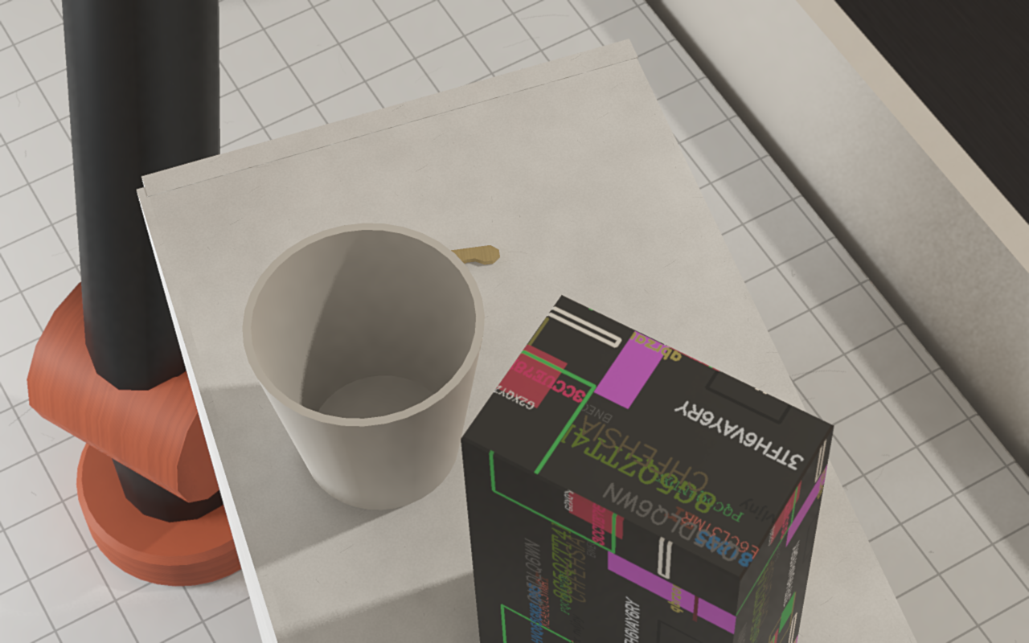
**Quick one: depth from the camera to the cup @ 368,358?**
The distance between the lens and the cup @ 368,358 is 2.9ft.

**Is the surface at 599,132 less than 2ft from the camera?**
no

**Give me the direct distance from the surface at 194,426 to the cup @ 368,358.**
Measured in 3D, the distance from the surface at 194,426 to the cup @ 368,358 is 1.3ft.

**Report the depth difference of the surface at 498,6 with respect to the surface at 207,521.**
The additional distance from the camera to the surface at 498,6, beyond the surface at 207,521, is 0.8ft.

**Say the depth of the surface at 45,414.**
Measured from the camera, the surface at 45,414 is 4.2ft away.

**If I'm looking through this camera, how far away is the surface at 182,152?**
Seen from the camera, the surface at 182,152 lies at a depth of 3.7ft.

